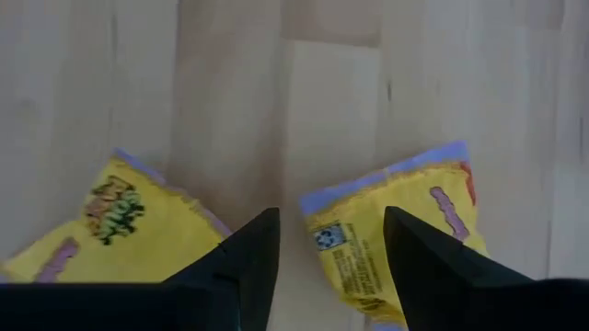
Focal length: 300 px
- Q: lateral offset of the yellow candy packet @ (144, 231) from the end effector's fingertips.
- 66 millimetres left
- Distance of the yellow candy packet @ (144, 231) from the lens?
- Roughly 108 millimetres
